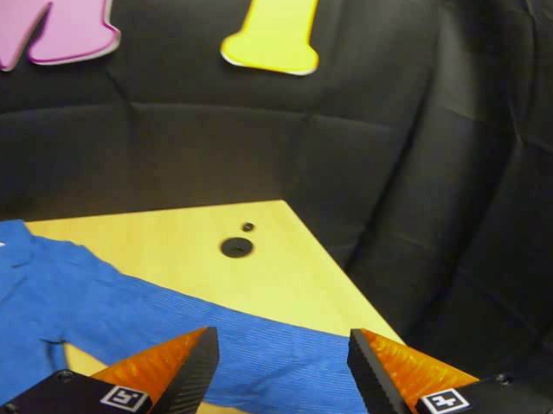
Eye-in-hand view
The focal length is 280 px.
Prompt: Range to the surface at 48,283?
Response: about 0.214 meters

Prompt: Are the camera and the surface at 181,181 more than 0.32 meters apart? (Y/N)
Response: Y

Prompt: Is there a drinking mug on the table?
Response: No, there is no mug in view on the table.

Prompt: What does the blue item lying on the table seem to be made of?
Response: Fabric

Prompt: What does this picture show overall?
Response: A robot gripper's two orange and black fingers reach over a light wooden table with blue cloth on it, in front of a black draped backdrop with colourful shapes on it.

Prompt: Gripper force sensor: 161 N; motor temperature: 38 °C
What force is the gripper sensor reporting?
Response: 161 N

